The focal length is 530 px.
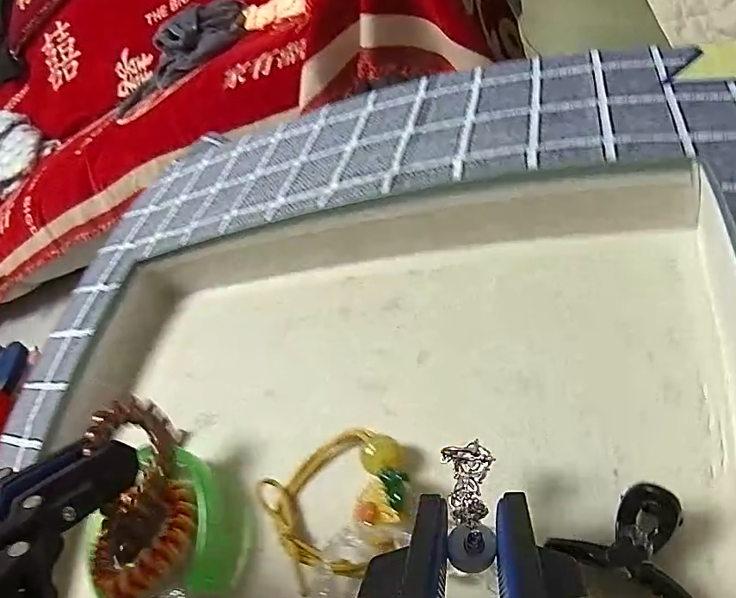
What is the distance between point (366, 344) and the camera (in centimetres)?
21.1

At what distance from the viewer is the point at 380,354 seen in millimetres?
204

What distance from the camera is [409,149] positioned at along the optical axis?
1.000ft

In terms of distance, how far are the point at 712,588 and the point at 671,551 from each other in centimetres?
1.6

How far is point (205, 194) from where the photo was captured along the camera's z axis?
0.39 meters

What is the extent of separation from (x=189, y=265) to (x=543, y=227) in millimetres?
184

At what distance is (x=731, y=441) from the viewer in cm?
12.4

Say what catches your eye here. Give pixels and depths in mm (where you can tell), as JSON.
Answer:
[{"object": "small silver charm", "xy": [469, 480], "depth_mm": 129}, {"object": "black hair clip", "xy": [641, 540], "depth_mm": 104}, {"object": "yellow cord bracelet", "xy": [318, 489]}, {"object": "cream tray", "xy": [448, 306], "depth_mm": 206}]

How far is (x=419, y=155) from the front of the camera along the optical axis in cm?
29.5

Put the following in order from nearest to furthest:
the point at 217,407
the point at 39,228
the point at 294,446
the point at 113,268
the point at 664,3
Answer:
the point at 294,446, the point at 217,407, the point at 113,268, the point at 664,3, the point at 39,228

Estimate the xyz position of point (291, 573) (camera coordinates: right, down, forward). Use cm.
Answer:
(-2.8, 8.8, 15.7)

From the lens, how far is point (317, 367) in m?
0.21

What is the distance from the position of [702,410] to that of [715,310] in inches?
1.56

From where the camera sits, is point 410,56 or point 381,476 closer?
point 381,476

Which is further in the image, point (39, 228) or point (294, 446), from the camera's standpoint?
point (39, 228)

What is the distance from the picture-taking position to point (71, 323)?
1.176ft

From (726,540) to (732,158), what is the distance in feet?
0.59

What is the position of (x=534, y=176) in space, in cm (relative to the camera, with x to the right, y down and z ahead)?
(6.1, -4.8, 19.2)
